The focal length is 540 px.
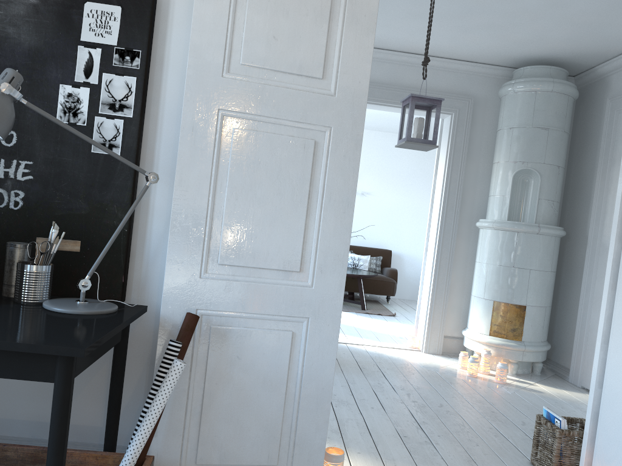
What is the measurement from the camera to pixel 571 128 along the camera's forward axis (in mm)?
5282

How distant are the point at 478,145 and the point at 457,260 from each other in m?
1.13

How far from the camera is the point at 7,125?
5.07 feet

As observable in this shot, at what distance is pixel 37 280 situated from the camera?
68.6 inches

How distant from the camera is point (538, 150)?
4682mm

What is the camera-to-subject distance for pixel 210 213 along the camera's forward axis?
1.92 m

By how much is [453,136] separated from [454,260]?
3.94ft

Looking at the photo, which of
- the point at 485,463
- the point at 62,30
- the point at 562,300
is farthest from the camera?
the point at 562,300

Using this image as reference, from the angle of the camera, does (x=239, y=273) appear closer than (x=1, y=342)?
No

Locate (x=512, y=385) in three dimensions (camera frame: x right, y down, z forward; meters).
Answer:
(1.64, 1.16, 4.38)

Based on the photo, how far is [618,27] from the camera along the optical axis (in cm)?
395

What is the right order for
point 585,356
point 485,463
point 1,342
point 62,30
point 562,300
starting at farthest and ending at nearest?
1. point 562,300
2. point 585,356
3. point 485,463
4. point 62,30
5. point 1,342

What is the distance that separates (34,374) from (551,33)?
430cm

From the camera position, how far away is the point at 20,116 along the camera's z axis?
196 centimetres

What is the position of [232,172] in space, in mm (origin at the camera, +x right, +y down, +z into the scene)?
(-282, -254, 1929)

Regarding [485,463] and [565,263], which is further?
[565,263]

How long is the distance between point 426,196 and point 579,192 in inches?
168

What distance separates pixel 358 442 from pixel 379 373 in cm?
146

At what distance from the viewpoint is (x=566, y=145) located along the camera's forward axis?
479 cm

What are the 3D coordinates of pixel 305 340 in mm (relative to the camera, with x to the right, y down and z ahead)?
(-19, 367, 2031)

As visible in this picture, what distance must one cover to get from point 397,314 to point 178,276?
595 cm

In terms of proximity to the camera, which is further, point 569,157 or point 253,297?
point 569,157

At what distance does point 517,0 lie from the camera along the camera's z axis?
3.71 m
